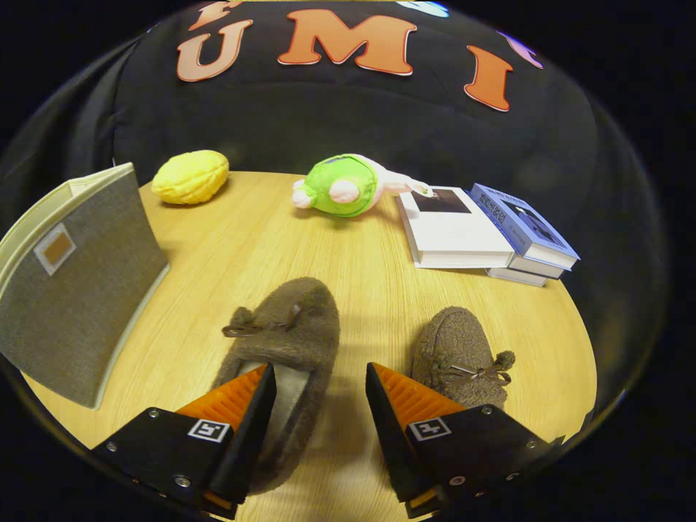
<question>So how far is the wooden table at (x=359, y=291) from the spot at (x=117, y=266), in cm? Answer in JSON.</question>
<answer>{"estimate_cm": 28.1}</answer>
<question>Guess how far the wooden table at (x=359, y=291) is from the lens. Measure in cm. Answer in JSON.</question>
<answer>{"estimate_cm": 28.5}</answer>
<question>Estimate the camera's range to the yellow plush toy at (x=191, y=176). Measure in cm. Answer in JSON.</question>
<answer>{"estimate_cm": 34.1}</answer>
<question>Tell me which of the spot at (x=409, y=235) and the spot at (x=373, y=334) is more distant from the lens. Answer in JSON.</question>
<answer>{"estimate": "spot at (x=409, y=235)"}</answer>
<question>Estimate the distance between the camera and the spot at (x=267, y=273). Measure in cm. Answer in JSON.</question>
<answer>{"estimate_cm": 29.0}</answer>
<question>Depth difference? the spot at (x=444, y=129) vs. the spot at (x=140, y=380). Measure in cm. Answer in JSON.</question>
<answer>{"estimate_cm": 35.2}</answer>
<question>Let me know whether the spot at (x=427, y=342) is farther from the camera than 30 cm. Answer in JSON.</question>
<answer>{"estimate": false}</answer>
<question>Depth reading at the spot at (x=117, y=266), in cm? Answer in JSON.</question>
<answer>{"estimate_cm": 15.4}</answer>
